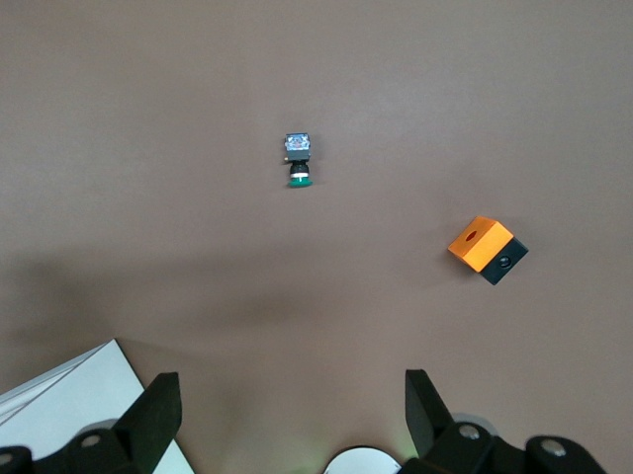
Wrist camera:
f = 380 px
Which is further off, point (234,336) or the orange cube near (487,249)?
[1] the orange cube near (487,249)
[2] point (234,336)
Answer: [2]
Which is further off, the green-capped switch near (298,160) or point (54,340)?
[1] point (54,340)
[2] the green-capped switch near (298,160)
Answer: [1]
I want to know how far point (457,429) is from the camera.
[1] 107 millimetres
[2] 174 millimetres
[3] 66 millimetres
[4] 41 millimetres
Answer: [1]
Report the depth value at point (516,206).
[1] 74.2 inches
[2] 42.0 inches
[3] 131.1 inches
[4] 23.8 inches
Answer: [4]
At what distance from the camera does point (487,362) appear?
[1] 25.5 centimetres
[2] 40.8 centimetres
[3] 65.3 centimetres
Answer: [3]
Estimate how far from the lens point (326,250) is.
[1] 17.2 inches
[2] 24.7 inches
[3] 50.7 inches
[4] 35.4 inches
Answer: [2]
